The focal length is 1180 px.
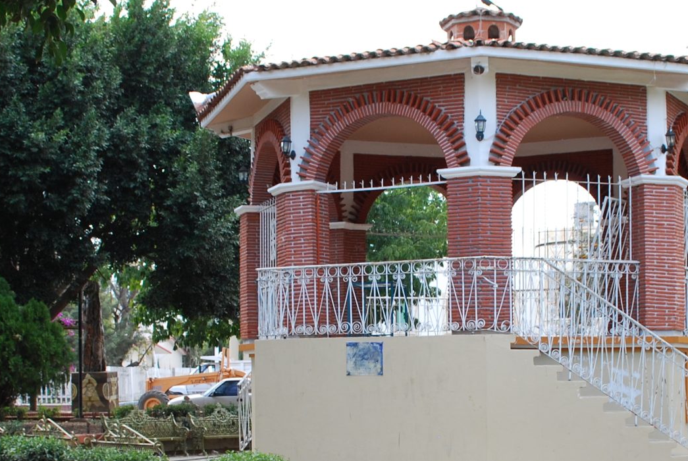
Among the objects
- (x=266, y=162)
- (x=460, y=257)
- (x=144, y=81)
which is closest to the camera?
(x=460, y=257)

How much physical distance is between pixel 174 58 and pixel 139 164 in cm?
266

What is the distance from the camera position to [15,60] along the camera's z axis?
23.4 m

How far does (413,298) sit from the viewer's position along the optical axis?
45.6 ft

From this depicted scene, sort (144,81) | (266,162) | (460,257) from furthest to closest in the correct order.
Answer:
(144,81) > (266,162) > (460,257)

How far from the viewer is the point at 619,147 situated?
1501 centimetres

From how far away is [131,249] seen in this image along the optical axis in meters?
26.4

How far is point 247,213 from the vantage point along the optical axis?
16.4m

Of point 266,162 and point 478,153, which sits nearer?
point 478,153

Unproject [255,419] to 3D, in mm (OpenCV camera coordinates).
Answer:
(-1097, 2346, 14466)

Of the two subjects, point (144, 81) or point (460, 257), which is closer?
point (460, 257)

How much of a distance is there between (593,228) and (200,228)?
460 inches

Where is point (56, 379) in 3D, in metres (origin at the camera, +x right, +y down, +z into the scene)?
(-5.41, 2.81, 22.19)

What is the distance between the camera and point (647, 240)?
14703 millimetres

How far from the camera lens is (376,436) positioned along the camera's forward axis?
13568 mm

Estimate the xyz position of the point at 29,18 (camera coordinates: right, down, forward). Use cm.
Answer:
(-167, -112, 645)

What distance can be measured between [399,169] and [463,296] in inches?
214

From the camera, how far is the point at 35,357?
21.3 meters

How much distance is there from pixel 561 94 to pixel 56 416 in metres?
15.4

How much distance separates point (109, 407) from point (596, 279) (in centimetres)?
1727

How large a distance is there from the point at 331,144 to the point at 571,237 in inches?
138

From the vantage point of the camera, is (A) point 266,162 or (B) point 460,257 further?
(A) point 266,162

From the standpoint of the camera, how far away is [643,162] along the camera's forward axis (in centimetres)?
1482
